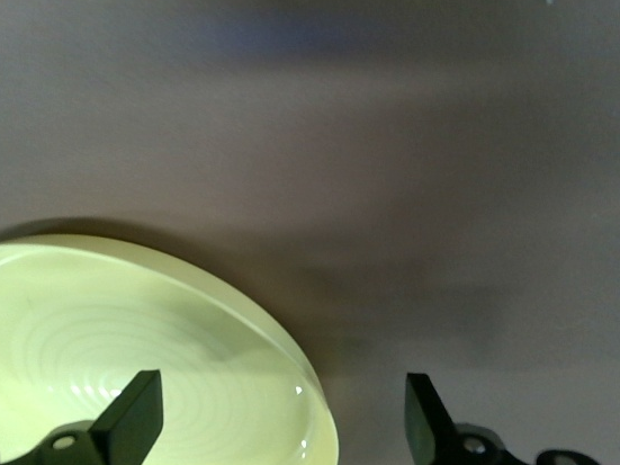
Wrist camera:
How far off is the yellow plate at (123, 359) from whoever took this picture (cm)? Roughly is fine. Answer in JSON.
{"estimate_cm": 18}
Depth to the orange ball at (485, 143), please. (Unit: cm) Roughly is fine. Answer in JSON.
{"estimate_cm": null}
